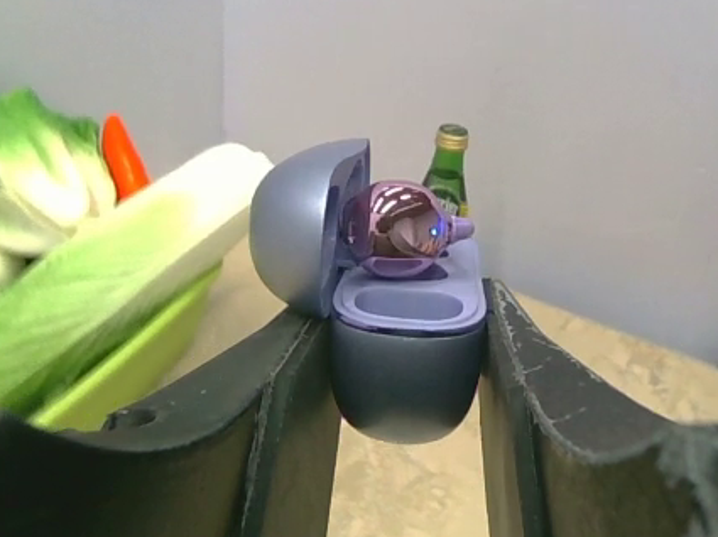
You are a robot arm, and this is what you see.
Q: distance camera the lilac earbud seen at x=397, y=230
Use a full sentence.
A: The z-distance from the camera to the lilac earbud seen at x=397, y=230 is 12.1 centimeters.
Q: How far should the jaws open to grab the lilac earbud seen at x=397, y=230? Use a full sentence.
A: The span of the lilac earbud seen at x=397, y=230 from edge to edge is 2.0 centimeters.
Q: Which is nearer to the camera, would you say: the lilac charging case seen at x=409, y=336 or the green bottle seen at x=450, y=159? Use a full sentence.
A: The lilac charging case seen at x=409, y=336 and the green bottle seen at x=450, y=159 differ in depth, and the closer of them is the lilac charging case.
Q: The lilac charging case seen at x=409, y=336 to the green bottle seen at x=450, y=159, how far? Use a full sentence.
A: Going straight from the lilac charging case seen at x=409, y=336 to the green bottle seen at x=450, y=159 covers 46.6 centimeters.
